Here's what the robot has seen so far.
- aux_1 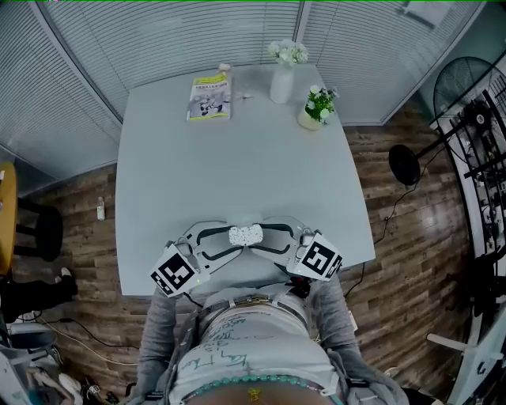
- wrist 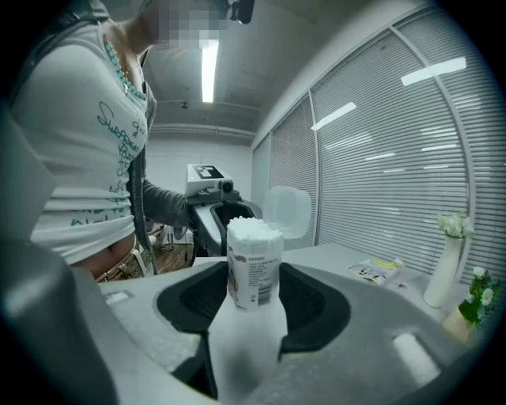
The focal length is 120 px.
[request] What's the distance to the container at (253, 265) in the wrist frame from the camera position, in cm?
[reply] 8 cm from the camera.
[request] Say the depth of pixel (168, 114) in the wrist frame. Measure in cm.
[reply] The depth is 228 cm.
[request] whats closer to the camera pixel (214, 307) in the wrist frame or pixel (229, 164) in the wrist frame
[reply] Pixel (214, 307) in the wrist frame, it seems.
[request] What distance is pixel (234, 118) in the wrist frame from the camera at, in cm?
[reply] Somewhere near 300 cm.
